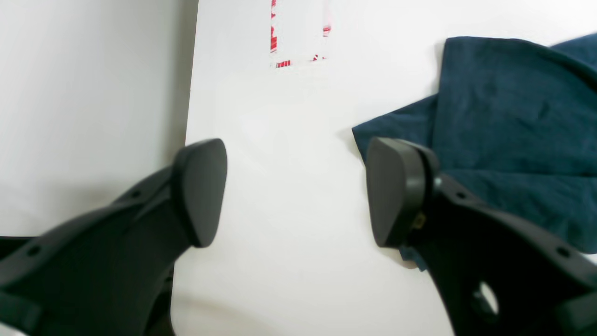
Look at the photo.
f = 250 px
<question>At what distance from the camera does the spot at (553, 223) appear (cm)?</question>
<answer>19.6 cm</answer>
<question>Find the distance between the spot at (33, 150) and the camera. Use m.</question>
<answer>0.356 m</answer>
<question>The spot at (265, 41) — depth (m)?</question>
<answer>0.351 m</answer>
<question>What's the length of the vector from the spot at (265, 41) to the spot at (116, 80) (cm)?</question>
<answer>29.8 cm</answer>
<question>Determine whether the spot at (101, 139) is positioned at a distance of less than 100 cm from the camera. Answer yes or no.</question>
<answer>yes</answer>
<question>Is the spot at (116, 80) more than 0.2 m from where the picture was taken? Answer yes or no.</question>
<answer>yes</answer>
